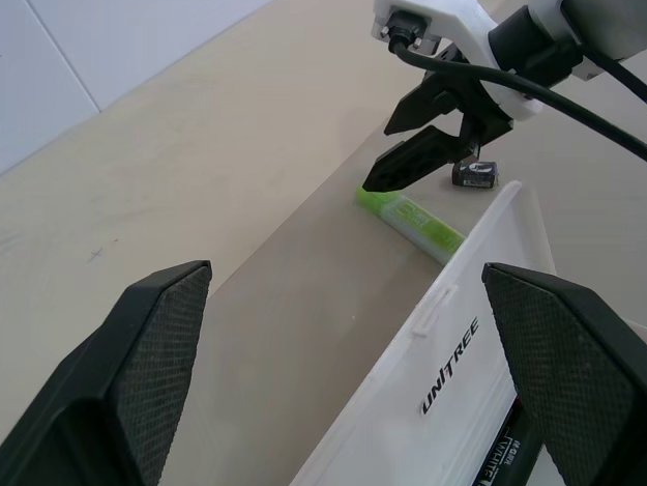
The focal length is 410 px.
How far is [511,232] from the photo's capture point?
0.696ft

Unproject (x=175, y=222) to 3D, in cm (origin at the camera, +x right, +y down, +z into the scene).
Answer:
(-14.3, -2.0, 39.4)

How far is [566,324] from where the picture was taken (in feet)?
0.231

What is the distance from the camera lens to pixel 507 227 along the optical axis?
208 millimetres

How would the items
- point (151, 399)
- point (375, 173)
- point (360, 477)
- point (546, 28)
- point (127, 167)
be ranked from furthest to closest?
point (127, 167) > point (375, 173) > point (546, 28) > point (360, 477) > point (151, 399)

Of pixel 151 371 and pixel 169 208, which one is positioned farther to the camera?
pixel 169 208

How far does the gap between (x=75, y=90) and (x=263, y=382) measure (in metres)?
0.439

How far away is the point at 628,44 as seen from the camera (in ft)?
0.657

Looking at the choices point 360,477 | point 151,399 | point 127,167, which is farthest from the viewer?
point 127,167

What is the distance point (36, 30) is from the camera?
437 millimetres

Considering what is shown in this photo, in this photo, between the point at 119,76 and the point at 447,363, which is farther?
the point at 119,76

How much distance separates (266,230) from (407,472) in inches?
9.25

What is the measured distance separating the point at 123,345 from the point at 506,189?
196 mm

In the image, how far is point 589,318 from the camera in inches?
2.66

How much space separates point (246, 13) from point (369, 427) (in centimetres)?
65.8

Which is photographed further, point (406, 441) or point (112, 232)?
point (112, 232)

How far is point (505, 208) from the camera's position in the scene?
20.4cm

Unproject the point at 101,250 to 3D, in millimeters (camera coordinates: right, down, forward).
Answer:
(-213, 7, 389)

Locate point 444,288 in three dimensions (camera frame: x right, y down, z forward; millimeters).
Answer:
(53, 20, 179)

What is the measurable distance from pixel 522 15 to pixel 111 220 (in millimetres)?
389

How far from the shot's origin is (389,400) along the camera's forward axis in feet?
0.533

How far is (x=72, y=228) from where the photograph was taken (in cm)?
41.3

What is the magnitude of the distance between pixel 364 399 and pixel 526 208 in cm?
13.4
